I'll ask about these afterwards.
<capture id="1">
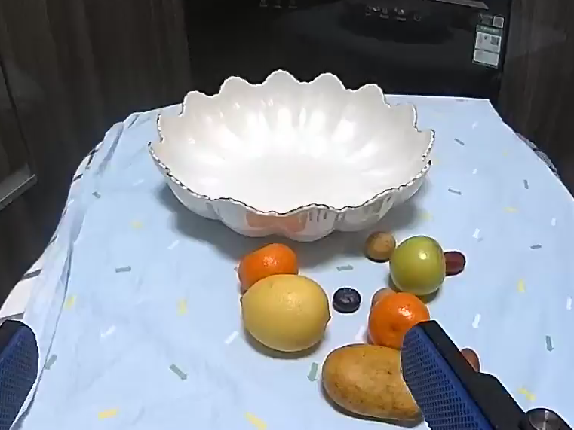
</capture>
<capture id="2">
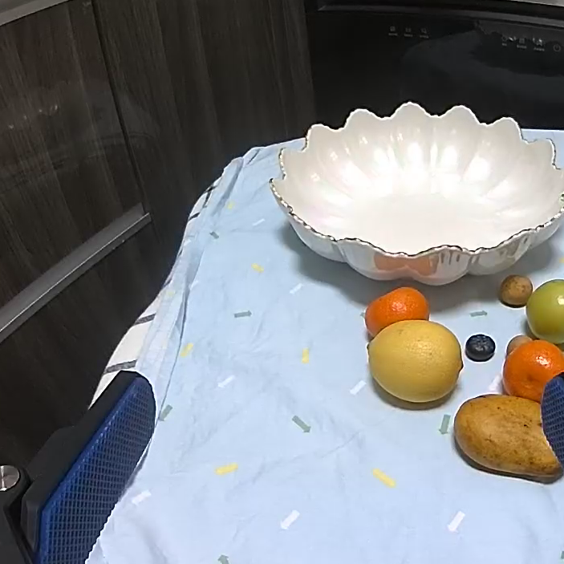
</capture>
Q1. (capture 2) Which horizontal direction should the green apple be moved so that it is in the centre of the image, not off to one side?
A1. Left.

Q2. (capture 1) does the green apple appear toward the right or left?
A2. Right.

